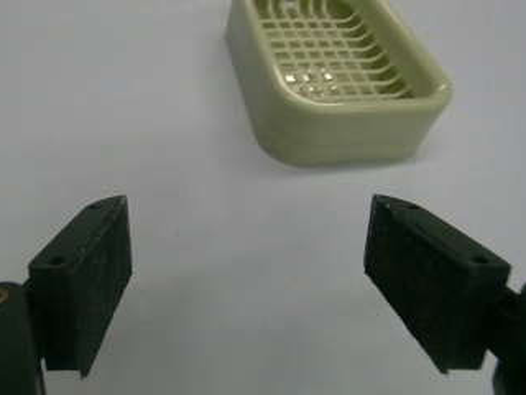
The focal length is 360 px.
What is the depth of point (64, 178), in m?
0.154
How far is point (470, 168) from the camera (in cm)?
17.5
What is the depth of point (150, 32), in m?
0.220
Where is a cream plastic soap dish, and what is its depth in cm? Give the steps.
Location: (346, 86)
Endpoints: (240, 83), (449, 83)
Size in pixels = 449 - 240 = 209 px
Physical size ≈ 9.7 cm
Depth = focal length · physical size / size in pixels = 360 · 9.7 / 209 = 16.7 cm
